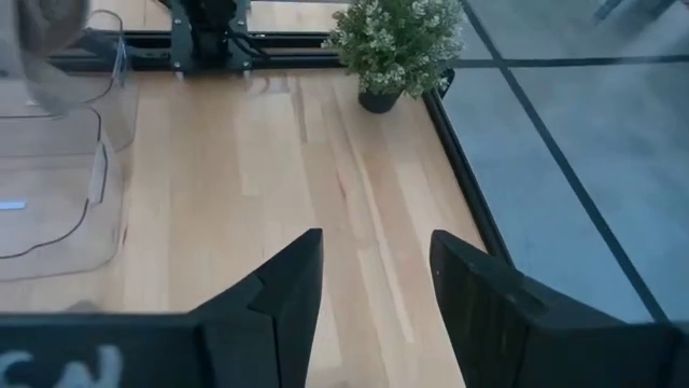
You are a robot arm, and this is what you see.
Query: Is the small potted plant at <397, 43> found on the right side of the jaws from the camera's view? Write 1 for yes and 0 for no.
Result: 1
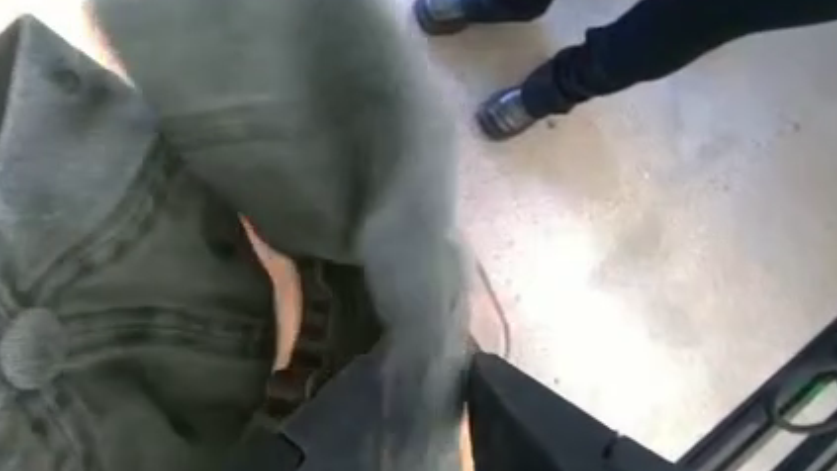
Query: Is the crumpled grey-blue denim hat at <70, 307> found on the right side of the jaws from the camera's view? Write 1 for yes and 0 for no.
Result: 0
